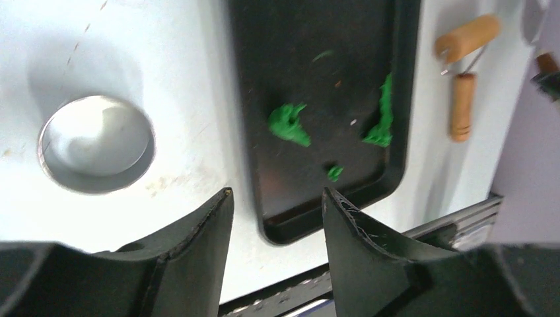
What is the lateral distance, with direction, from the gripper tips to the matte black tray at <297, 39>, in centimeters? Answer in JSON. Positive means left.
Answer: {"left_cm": -1.9}
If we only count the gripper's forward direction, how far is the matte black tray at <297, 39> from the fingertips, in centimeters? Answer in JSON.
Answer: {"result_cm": 19.2}
